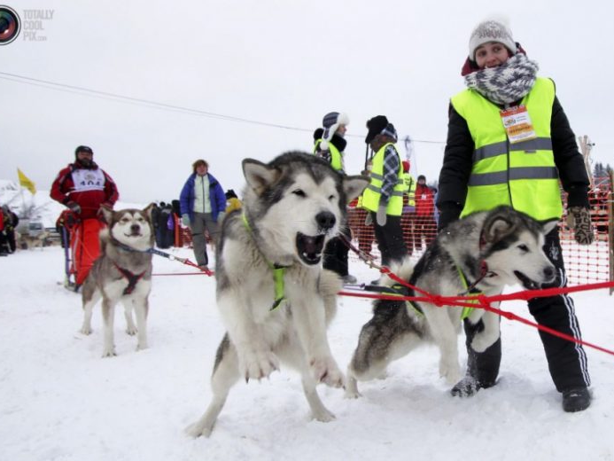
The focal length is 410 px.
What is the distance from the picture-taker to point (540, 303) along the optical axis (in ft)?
7.17

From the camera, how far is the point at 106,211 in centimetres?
468

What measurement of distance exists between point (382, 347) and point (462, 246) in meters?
0.84

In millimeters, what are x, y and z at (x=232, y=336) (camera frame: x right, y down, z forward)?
(-358, 511, 1974)

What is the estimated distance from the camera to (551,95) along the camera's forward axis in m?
2.18

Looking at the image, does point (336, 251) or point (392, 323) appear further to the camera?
point (336, 251)

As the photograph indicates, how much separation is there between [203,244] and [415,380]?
5541 millimetres

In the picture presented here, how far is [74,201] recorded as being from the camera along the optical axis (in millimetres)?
5970

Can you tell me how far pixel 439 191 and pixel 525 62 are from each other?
82 cm

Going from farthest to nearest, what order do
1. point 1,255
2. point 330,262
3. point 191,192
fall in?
point 1,255 > point 191,192 > point 330,262

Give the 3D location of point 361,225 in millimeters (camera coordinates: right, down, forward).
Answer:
(1336, -118, 9801)

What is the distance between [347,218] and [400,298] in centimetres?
57

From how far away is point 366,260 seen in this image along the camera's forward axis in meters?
3.71

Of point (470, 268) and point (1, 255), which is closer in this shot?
point (470, 268)

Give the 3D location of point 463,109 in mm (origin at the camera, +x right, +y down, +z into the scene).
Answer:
(904, -696, 2306)

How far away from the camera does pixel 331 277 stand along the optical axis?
7.92 ft

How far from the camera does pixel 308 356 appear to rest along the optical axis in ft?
6.68

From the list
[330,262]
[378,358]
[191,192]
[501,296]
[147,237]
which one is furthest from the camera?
[191,192]

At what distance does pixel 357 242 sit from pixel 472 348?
817 cm

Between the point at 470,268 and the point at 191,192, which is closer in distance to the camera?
the point at 470,268

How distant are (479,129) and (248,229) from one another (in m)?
1.40

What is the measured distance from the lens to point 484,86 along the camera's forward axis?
7.21 ft

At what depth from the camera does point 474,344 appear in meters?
2.38
